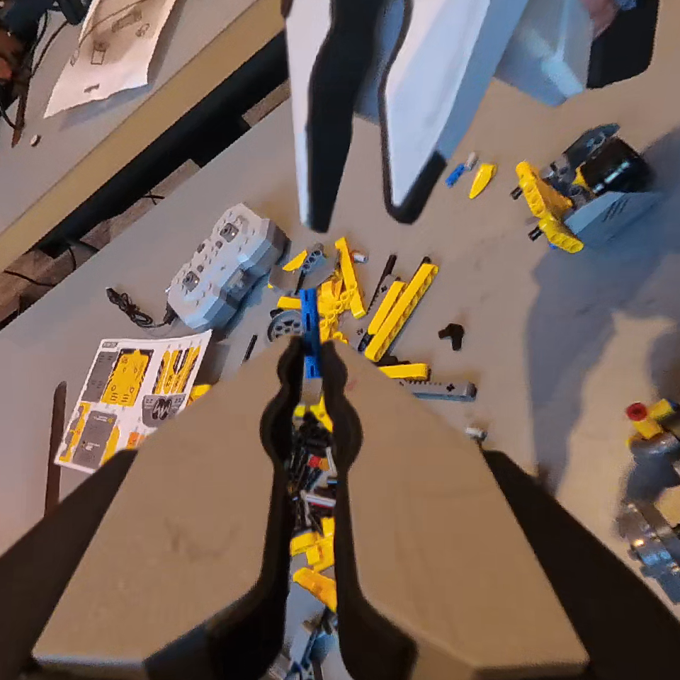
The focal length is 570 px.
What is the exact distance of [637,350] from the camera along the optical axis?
0.931 ft

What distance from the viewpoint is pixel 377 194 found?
434 millimetres

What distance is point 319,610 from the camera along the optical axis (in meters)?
0.296

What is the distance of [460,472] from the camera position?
90 mm

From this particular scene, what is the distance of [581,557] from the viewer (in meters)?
0.075

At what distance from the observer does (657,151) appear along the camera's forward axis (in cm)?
32.6

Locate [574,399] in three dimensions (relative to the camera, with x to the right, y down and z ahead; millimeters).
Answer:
(116, 33, 288)

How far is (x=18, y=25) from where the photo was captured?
2.828 feet

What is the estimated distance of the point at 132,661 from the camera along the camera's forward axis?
59 millimetres

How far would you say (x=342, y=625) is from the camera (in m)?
0.073
